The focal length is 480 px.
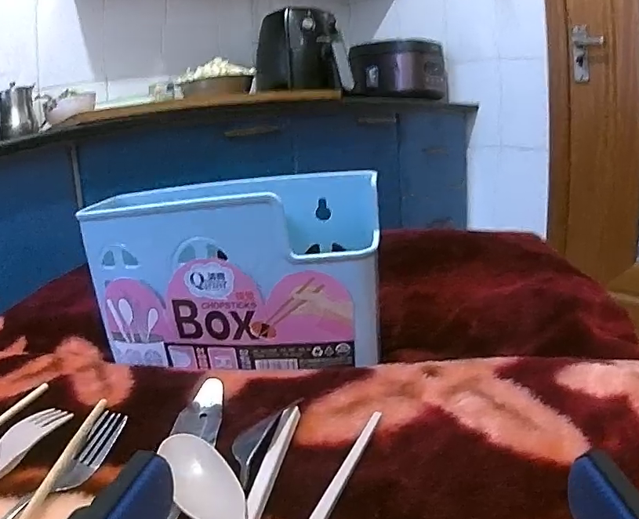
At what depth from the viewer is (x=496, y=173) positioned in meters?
1.51

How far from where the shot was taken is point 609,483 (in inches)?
3.12

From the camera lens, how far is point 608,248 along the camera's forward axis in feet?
4.21

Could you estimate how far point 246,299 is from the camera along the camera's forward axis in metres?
0.27

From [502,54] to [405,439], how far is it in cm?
149.6

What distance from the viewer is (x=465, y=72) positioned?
148.8 cm

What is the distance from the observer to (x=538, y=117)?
135.3 centimetres

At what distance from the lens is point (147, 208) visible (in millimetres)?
266

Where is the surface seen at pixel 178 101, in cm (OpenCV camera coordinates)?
(-25.1, -28.2, 79.4)

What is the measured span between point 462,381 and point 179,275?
17.1 centimetres

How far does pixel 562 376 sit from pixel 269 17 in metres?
1.30

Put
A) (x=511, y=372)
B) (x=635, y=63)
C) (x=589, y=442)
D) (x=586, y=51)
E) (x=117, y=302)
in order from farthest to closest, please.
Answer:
(x=586, y=51) > (x=635, y=63) > (x=117, y=302) > (x=511, y=372) > (x=589, y=442)

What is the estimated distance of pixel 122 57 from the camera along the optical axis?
1.18m

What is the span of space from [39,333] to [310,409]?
296mm

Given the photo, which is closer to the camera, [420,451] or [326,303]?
[420,451]

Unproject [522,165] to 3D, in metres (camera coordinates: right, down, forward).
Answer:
(0.645, -0.319, 1.435)

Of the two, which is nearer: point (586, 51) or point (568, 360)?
point (568, 360)

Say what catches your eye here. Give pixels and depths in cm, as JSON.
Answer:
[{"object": "white spoon", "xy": [208, 482], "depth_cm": 17.0}, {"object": "blue utensil box", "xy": [234, 274], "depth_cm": 26.8}, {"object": "white chopstick", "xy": [323, 505], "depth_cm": 16.1}]
